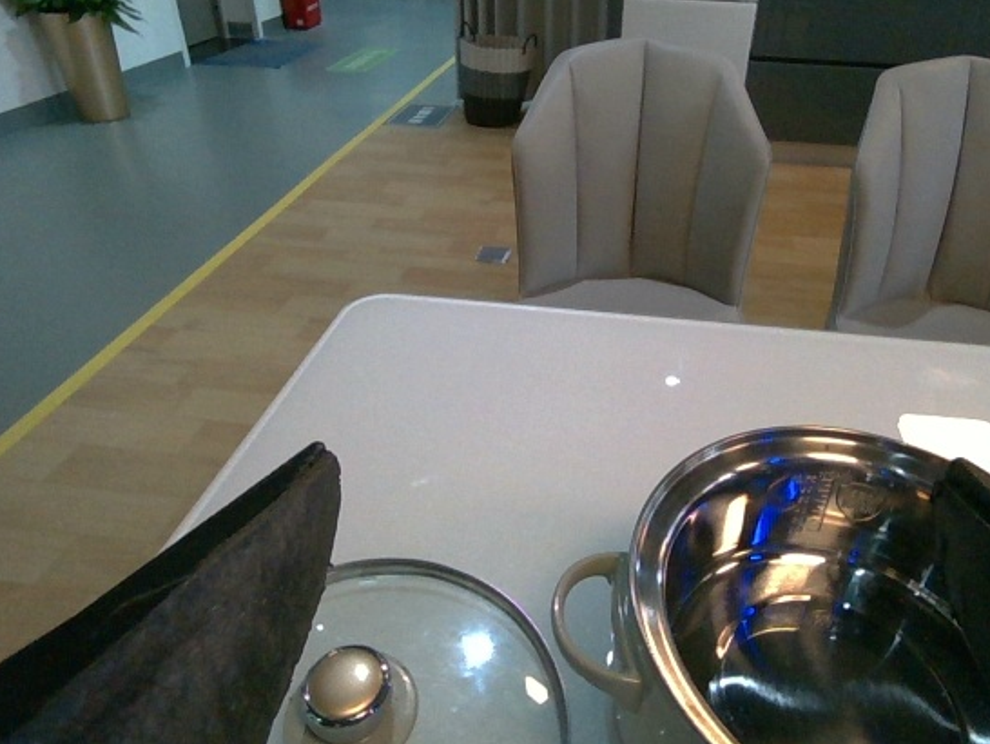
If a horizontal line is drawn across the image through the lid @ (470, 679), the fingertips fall above it.
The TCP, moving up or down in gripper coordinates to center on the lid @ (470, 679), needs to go 34.3 cm down.
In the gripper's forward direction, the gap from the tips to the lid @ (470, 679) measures 19.6 cm.
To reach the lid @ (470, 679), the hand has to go left.
